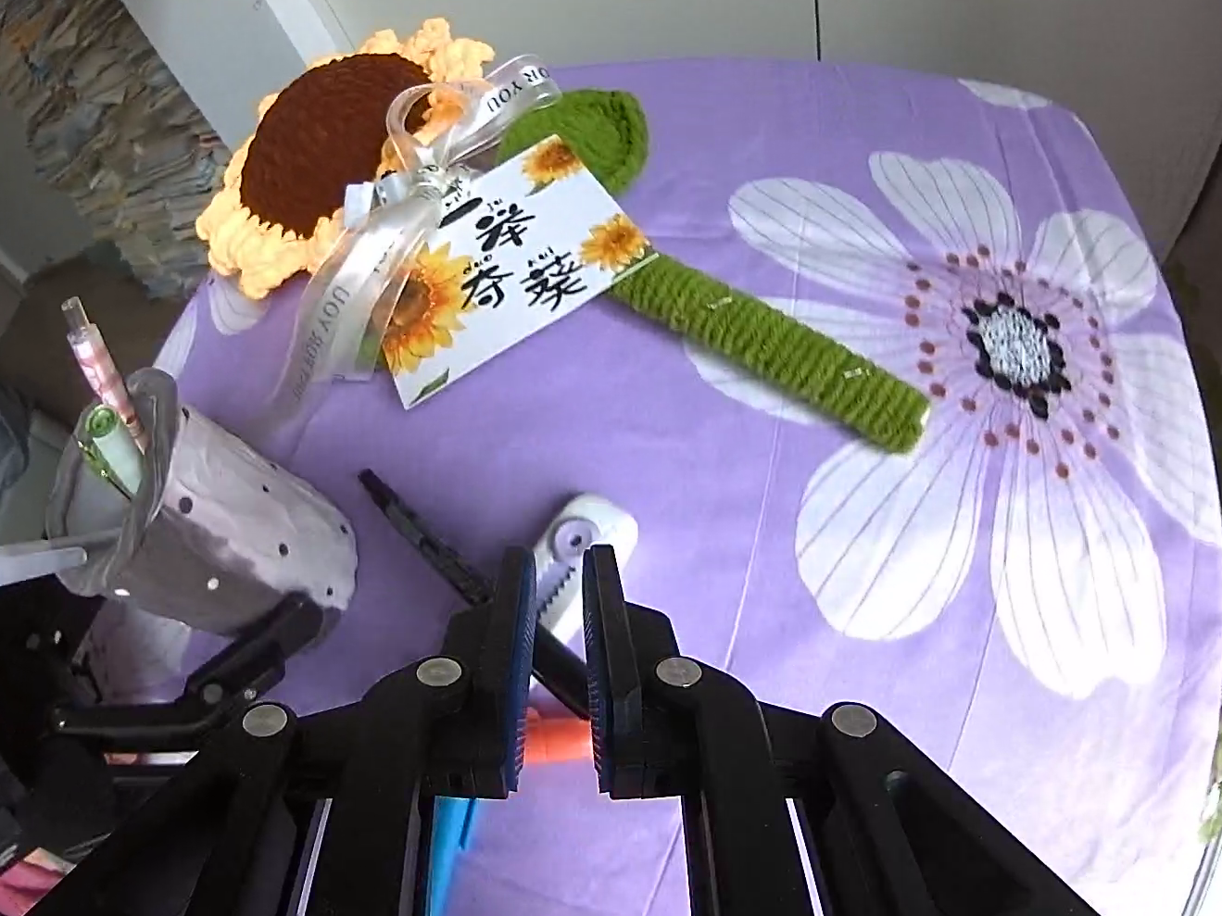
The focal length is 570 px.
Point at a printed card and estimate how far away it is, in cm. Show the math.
Pixel: (528, 242)
Edges: (390, 325), (608, 195)
Size in the image = √((608 − 390)² + (325 − 195)²) = 254 px
Actual size ≈ 10.1 cm
Depth = focal length × actual size ÷ size in the image = 570 × 10.1 ÷ 254 = 22.7 cm
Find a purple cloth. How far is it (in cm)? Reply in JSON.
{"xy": [1017, 589], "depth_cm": 13.2}
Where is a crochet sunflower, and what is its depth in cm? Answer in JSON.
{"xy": [270, 225], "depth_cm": 27.5}
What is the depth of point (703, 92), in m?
0.29
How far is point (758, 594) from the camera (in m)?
0.16
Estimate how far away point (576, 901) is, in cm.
12.5
